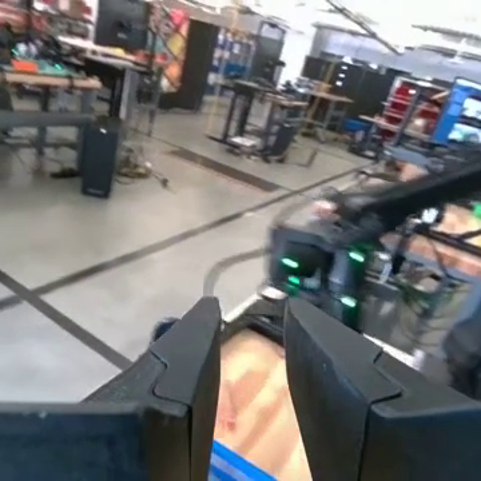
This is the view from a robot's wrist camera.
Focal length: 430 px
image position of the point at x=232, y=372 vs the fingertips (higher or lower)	Lower.
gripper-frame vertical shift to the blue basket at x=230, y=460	332 millimeters down.
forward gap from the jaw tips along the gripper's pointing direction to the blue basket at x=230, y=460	270 millimeters.
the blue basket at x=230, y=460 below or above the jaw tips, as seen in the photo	Below.
